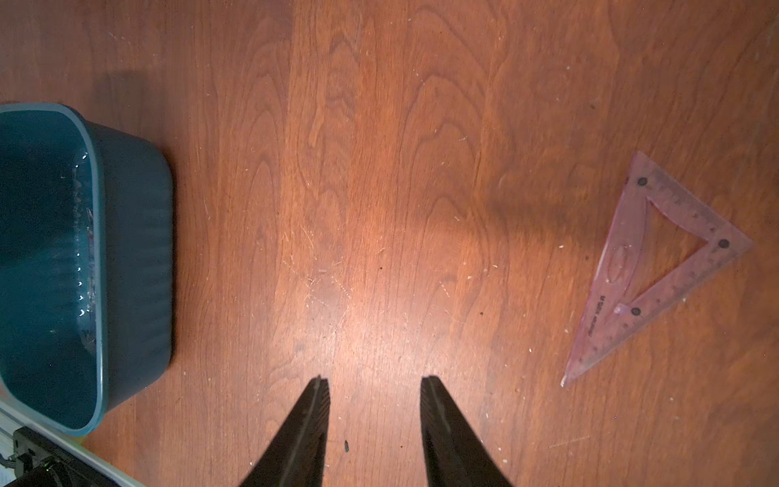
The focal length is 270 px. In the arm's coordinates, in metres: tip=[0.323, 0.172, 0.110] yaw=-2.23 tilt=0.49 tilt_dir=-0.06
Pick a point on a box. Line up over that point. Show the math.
Box: pixel (138, 236)
Spot straight below the gripper: (422, 308)
Offset right in the image: about -0.220 m
Offset up in the image: about 0.044 m
Image right, in the arm's axes = (cos(yaw), sin(yaw)) = (cos(-2.23), sin(-2.23)) = (-0.612, -0.790)
Image up, in the arm's axes = (-sin(yaw), cos(yaw)) = (0.790, -0.612)
Move = offset right * image right + offset up * image up = -0.220 * (-0.612, -0.790) + 0.044 * (0.790, -0.612) = (0.169, 0.147) m
Target = tip + move = (0.323, 0.172) + (0.169, 0.147) = (0.492, 0.319) m
Distance to move = sqrt(0.169^2 + 0.147^2) = 0.224 m
Lined up already (within 0.02 m)? 0.224 >= 0.02, so no
